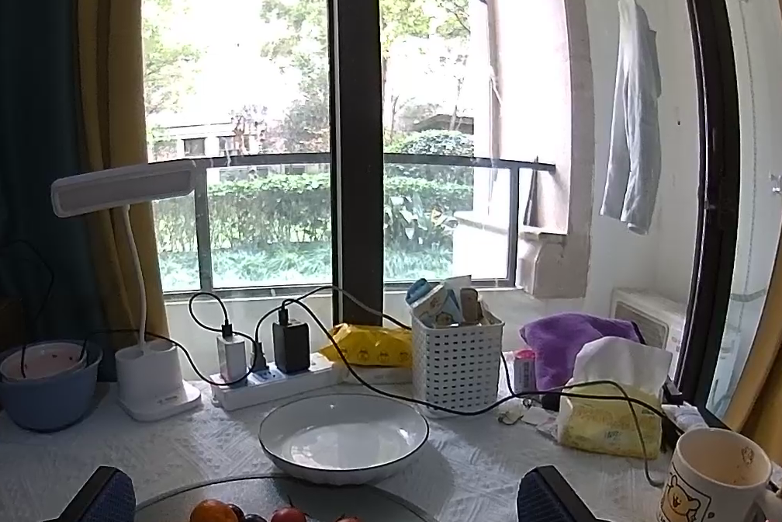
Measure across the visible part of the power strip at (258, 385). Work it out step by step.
True size ≈ 18.5 cm
Edges: (211, 397), (341, 364)
Apparent size = √((341 − 211)² + (397 − 364)²) = 134 px
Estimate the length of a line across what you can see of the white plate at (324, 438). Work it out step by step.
True size ≈ 17.2 cm
Edges: (259, 439), (426, 439)
Apparent size = 426 − 259 = 167 px
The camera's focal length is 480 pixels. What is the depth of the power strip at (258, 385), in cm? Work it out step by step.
Depth = focal length × true size / apparent size = 480 × 18.5 / 134 = 66.3 cm
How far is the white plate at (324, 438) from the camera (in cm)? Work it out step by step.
Depth = focal length × true size / apparent size = 480 × 17.2 / 167 = 49.4 cm
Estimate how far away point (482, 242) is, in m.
2.314
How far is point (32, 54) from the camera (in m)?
0.479
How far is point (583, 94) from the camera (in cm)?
184.8
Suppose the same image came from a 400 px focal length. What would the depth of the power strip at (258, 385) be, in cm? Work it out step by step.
Depth = focal length × true size / apparent size = 400 × 18.5 / 134 = 55.2 cm
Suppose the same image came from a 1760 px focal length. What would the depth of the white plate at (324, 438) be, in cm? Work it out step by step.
Depth = focal length × true size / apparent size = 1760 × 17.2 / 167 = 181.3 cm
